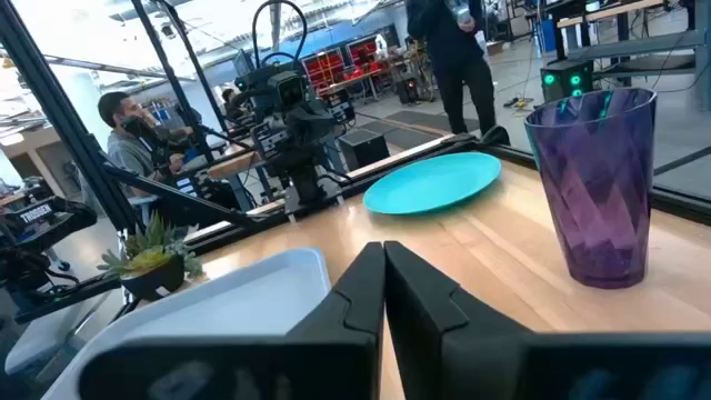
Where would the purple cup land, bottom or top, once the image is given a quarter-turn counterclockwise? top
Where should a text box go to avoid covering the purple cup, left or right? left
